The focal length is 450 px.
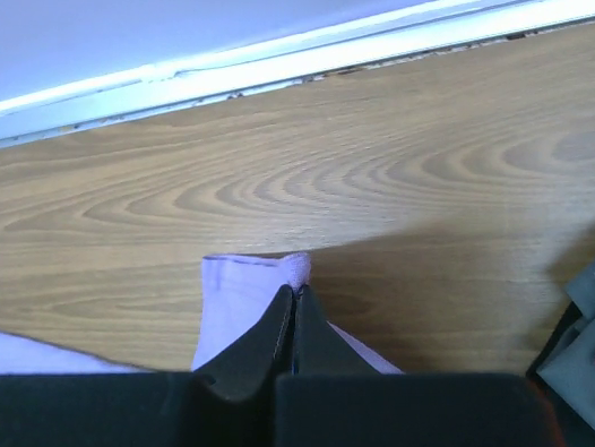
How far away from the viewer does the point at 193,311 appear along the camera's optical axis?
12.30 inches

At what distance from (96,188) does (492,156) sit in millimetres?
283

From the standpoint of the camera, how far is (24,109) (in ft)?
1.230

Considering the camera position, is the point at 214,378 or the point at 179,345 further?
the point at 179,345

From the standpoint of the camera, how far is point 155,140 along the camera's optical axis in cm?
32.3

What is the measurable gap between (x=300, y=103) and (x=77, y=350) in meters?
0.266

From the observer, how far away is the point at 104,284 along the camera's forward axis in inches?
13.64

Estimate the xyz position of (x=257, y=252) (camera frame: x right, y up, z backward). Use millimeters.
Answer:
(-26, -19, -291)

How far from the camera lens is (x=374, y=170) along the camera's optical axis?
0.846 ft

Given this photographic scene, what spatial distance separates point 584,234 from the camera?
0.214m

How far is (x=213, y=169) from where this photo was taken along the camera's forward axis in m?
0.304

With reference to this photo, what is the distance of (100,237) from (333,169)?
0.644ft

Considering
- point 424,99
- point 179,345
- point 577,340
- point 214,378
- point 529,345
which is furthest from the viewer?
point 179,345

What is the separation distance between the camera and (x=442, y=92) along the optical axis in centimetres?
24.2

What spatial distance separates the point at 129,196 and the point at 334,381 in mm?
329

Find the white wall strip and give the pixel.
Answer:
[289,58]

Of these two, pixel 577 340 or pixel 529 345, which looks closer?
pixel 577 340

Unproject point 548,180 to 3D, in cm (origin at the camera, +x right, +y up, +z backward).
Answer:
(12.8, 2.2, -22.1)
